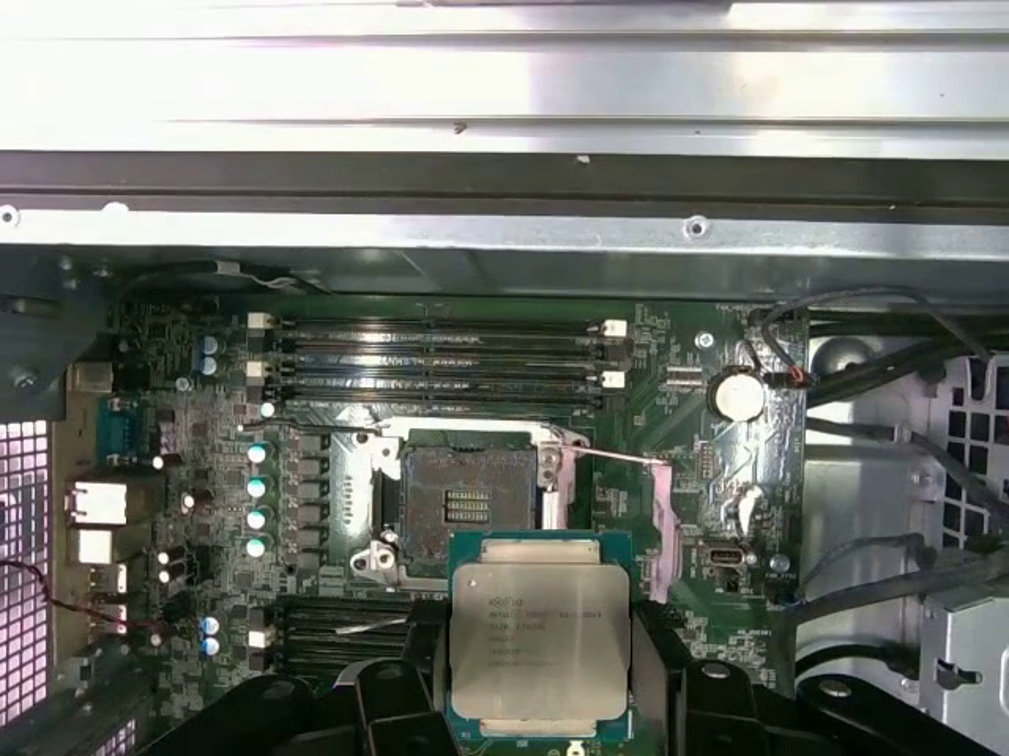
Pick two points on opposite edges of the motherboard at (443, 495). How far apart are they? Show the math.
Real size ~ 30.3 cm
Edges: (78, 519), (802, 473)
Size in the image = sqrt((802 - 78)**2 + (519 - 473)**2) = 725 px
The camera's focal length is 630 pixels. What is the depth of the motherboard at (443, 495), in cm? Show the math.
Distance = focal length * real size / size in the image = 630 * 30.3 / 725 = 26.3 cm
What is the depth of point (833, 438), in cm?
27.7
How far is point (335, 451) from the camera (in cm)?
27.5
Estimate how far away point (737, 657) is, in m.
0.268
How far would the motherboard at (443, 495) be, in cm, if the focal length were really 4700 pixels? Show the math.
Distance = focal length * real size / size in the image = 4700 * 30.3 / 725 = 196.4 cm
